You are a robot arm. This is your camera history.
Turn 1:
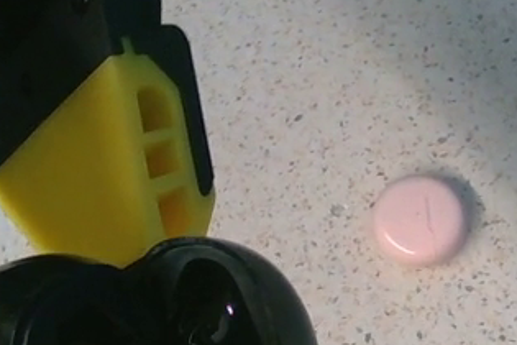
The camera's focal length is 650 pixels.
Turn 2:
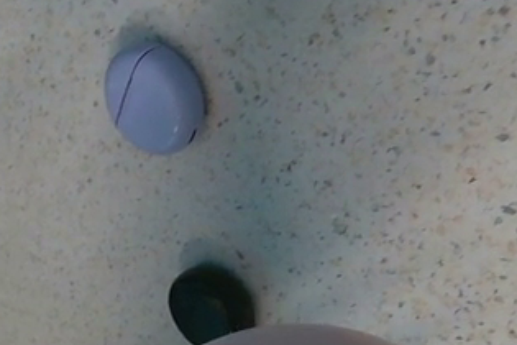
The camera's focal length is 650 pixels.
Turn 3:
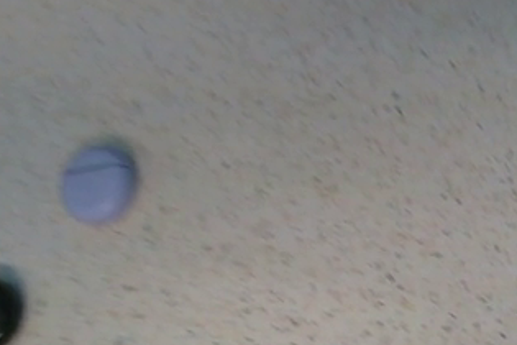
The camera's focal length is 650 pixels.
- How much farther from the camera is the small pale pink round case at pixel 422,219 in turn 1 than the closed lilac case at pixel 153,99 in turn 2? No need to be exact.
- 0.06 metres
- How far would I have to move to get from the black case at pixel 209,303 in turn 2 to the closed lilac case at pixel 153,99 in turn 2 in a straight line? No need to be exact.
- ~0.10 metres
